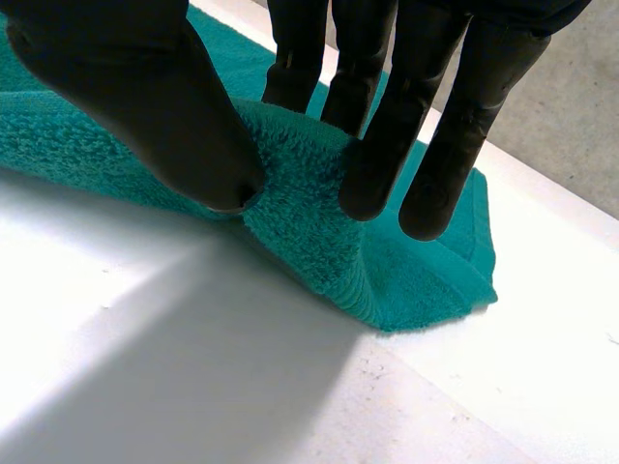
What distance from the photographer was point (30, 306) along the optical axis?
0.13 meters

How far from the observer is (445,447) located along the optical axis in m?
0.16

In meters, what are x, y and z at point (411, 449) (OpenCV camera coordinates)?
(0.043, 0.090, 0.154)

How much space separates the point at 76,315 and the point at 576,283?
0.38 m

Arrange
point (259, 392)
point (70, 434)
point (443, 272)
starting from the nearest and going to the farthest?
point (70, 434) → point (259, 392) → point (443, 272)

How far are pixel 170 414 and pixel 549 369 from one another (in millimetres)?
219

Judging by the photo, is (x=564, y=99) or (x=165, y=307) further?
(x=564, y=99)

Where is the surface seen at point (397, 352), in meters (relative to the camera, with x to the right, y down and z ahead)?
(0.045, 0.062, 0.190)

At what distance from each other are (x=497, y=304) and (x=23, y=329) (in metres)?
0.26

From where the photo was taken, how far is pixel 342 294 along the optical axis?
7.18 inches

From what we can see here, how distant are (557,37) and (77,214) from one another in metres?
0.64

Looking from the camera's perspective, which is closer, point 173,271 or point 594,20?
point 173,271

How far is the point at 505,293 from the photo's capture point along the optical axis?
10.73 inches

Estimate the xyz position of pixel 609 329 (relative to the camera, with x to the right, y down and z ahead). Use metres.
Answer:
(0.239, 0.079, 0.296)

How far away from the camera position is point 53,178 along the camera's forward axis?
0.571 ft

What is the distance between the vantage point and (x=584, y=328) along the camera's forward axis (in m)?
0.28

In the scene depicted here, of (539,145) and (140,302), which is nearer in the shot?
(140,302)

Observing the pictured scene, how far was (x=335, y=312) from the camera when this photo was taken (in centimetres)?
19.2

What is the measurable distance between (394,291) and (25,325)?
0.17 m

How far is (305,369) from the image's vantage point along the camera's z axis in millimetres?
161

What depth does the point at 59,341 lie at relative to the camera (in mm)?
130

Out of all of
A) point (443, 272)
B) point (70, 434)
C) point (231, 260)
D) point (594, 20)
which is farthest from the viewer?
point (594, 20)

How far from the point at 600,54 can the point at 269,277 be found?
0.59 m
